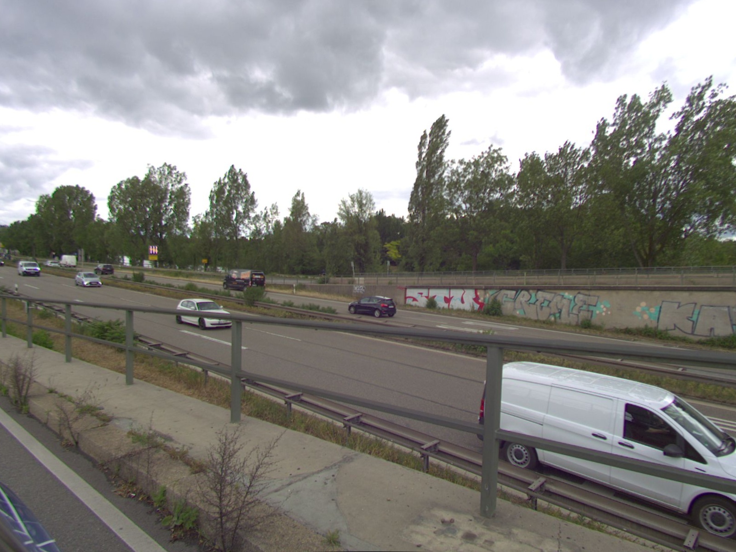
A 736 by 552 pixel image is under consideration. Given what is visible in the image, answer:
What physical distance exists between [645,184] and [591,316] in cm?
1601

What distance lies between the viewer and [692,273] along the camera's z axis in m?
32.8

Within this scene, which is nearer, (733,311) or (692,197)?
(733,311)

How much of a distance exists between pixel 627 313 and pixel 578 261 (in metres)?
20.7

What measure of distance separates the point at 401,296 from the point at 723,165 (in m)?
27.5

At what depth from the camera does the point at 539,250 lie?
50.0 m

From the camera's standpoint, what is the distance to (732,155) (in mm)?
36144

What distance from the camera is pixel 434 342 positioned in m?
22.3

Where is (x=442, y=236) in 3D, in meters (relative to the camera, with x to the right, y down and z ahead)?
(7.72, -4.02, 47.50)

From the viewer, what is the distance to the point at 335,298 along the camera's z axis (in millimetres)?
47463

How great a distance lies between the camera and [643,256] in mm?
44476

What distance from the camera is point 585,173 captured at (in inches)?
1401

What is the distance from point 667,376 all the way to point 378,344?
1200 cm

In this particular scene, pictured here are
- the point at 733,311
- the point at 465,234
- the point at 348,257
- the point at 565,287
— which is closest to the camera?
the point at 733,311

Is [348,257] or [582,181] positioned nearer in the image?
[582,181]

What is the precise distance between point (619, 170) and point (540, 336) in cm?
2278

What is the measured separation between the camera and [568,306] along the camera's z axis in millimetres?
32382

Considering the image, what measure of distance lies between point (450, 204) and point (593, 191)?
566 inches

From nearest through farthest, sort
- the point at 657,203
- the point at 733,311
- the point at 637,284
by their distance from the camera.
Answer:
the point at 733,311, the point at 637,284, the point at 657,203

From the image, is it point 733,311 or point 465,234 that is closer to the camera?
point 733,311

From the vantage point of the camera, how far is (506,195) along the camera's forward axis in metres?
42.5

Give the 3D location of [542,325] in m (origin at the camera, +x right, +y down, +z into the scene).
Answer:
(12.13, 3.38, 31.86)

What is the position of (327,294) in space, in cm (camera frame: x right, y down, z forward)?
(-434, 190, 4911)
